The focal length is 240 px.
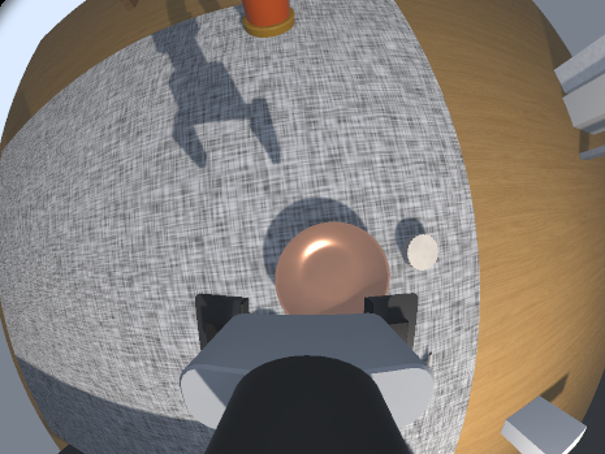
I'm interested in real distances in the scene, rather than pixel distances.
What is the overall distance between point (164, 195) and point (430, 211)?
36.4cm

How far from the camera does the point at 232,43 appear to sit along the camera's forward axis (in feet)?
0.99

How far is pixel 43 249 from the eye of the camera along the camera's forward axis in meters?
0.29

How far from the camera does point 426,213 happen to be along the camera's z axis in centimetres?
28.5

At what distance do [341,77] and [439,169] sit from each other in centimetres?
19.3

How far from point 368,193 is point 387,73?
0.657 ft

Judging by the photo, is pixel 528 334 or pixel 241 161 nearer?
pixel 241 161

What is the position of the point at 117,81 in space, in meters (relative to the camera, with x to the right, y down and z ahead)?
(-0.368, -0.291, 0.305)

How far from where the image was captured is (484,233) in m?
1.07

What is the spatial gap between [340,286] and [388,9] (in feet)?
1.70

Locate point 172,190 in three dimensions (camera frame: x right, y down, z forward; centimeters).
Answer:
(-18.0, -5.1, 29.1)

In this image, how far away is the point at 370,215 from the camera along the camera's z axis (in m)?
0.29

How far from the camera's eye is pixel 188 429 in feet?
0.89

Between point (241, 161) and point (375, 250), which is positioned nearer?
point (375, 250)

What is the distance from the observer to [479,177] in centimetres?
108.2

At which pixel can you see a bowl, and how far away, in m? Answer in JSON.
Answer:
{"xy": [331, 271], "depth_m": 0.279}

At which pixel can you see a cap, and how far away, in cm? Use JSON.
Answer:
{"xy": [419, 251], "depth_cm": 26.4}

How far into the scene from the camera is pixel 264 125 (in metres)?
0.29

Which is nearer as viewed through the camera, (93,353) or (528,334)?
(93,353)
